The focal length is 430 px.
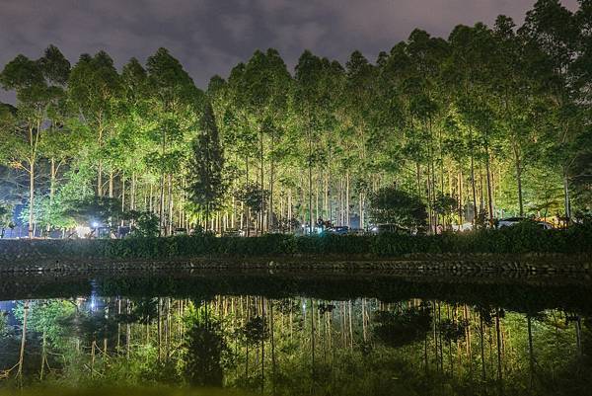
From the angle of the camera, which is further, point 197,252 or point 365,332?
point 197,252

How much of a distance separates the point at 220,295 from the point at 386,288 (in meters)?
7.61

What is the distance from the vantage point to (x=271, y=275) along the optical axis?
2720cm

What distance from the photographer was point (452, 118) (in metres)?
32.6

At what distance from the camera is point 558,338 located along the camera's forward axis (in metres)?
10.3

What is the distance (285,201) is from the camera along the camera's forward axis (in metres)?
64.7

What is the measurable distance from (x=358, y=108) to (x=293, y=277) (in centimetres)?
1960

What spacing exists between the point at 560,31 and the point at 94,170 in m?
38.9

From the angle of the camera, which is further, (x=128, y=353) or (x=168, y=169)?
(x=168, y=169)

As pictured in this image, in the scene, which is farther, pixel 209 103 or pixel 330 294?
pixel 209 103

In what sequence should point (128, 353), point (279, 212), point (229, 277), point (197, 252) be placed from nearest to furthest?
point (128, 353) → point (229, 277) → point (197, 252) → point (279, 212)

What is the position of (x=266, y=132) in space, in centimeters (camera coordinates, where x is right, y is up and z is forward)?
(-241, 539, 3538)

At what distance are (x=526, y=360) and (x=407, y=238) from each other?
65.4ft

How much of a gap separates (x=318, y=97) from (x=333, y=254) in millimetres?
13802

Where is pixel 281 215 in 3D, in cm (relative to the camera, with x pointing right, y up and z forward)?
(-191, -237, 5703)

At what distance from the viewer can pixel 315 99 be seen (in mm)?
35719

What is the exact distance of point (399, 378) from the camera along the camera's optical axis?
777cm

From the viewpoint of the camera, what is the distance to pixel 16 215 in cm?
5500

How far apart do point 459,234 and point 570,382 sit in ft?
67.6

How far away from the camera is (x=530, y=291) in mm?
17641

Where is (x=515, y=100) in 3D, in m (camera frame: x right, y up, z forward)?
(15.74, 7.00, 30.66)

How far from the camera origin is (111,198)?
34188 millimetres

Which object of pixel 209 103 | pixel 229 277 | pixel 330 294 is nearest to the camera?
pixel 330 294
